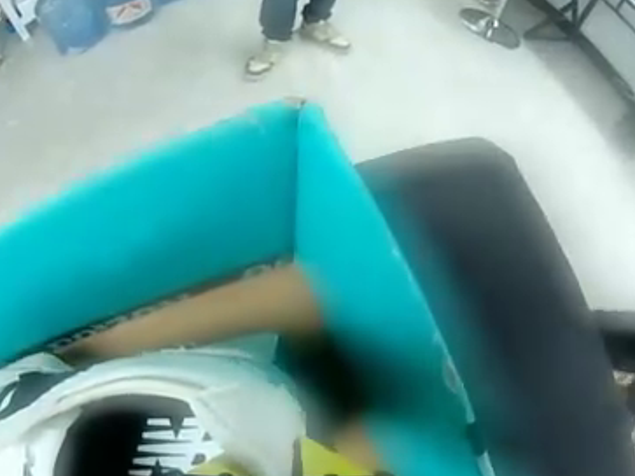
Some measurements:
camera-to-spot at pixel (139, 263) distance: 174 mm.
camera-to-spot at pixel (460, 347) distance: 248 mm.
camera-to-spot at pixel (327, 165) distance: 130 mm.
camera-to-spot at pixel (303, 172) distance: 159 mm.
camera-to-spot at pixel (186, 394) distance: 99 mm.
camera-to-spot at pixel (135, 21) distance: 1482 mm.
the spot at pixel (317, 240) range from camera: 185 mm.
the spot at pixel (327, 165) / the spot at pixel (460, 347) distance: 187 mm.
